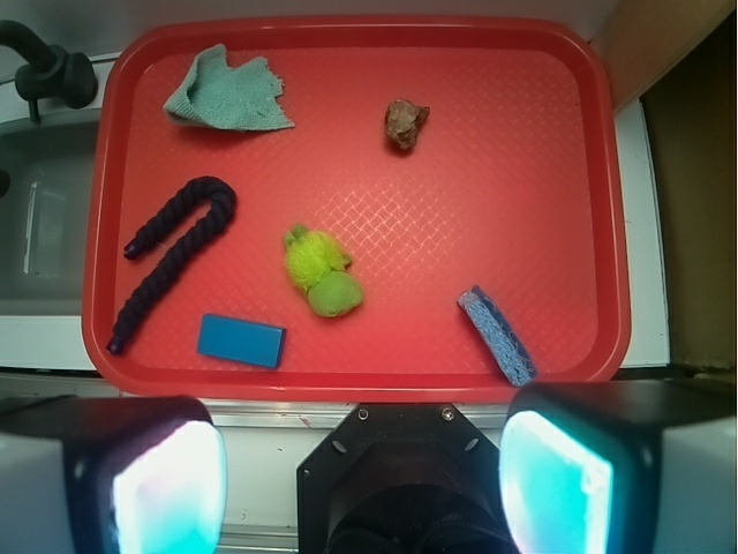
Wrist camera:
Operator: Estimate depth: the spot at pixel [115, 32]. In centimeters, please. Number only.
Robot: 32.4
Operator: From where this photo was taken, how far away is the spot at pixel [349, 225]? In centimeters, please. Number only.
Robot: 30.6
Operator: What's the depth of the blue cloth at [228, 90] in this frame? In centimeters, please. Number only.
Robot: 31.1
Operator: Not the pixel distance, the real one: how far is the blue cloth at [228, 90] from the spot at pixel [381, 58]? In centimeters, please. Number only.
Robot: 13.2
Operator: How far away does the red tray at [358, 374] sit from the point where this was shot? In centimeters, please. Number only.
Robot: 29.3
